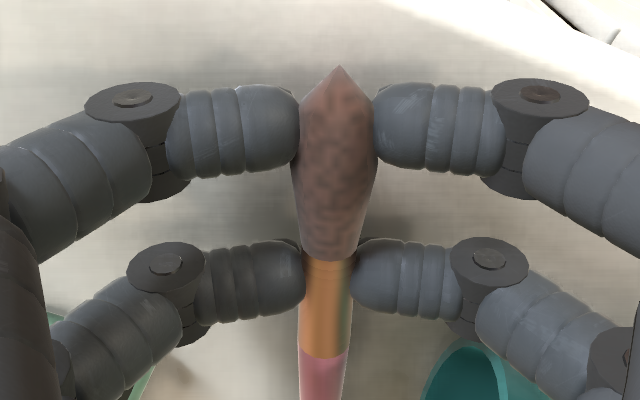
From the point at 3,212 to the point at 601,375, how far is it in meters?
0.094

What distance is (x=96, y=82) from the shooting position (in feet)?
0.392

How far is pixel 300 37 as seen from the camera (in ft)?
0.376

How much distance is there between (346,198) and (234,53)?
0.037 meters

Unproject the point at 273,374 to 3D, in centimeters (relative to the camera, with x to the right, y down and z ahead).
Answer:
(-1.3, 5.0, 17.0)

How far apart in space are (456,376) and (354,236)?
0.063 m

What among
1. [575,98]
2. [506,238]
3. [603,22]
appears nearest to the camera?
[575,98]

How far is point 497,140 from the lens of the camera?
0.098 meters

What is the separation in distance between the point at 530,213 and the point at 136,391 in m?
0.113

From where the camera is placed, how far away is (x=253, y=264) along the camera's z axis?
0.403 feet

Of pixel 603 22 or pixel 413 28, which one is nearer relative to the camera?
pixel 413 28

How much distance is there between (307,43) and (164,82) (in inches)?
1.19

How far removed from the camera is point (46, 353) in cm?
6.2

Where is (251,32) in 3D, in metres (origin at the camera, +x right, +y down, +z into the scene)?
(-0.013, -0.032, 0.114)

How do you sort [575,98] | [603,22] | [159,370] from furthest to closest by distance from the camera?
[603,22] > [159,370] > [575,98]

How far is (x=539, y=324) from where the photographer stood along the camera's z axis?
108 mm

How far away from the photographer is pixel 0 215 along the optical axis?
0.076 m

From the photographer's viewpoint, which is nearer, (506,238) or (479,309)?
(479,309)

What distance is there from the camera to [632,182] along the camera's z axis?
83 millimetres

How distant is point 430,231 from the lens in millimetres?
141

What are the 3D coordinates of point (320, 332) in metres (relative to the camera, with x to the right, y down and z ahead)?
(0.000, 0.030, 0.132)

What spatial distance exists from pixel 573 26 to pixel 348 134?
0.348 metres

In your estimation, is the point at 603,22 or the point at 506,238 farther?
the point at 603,22
